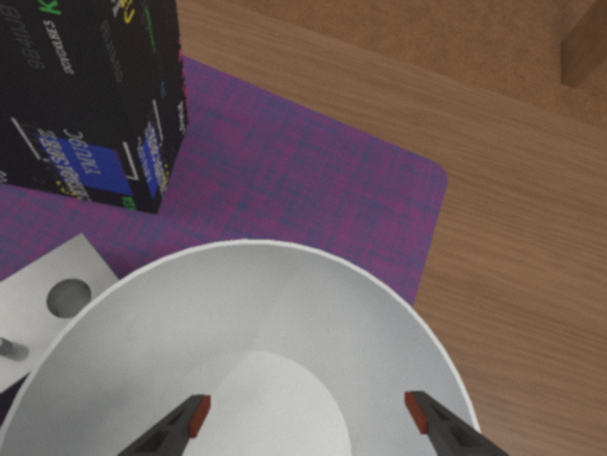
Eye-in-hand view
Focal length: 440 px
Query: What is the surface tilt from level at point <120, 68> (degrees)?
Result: 90
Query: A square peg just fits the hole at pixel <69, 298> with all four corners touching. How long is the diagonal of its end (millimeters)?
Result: 23
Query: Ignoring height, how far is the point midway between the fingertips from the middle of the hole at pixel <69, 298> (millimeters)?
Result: 130
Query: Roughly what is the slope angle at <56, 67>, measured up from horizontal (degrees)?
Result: 90
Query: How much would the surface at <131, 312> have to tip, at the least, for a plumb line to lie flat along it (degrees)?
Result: 18
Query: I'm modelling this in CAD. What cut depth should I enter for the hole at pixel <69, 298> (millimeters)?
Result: 19
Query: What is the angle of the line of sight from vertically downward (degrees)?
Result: 27
